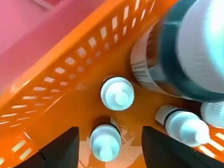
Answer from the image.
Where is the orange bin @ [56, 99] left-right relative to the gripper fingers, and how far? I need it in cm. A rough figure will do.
Left by 4 centimetres.
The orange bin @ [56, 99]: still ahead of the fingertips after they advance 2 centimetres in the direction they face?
Yep.
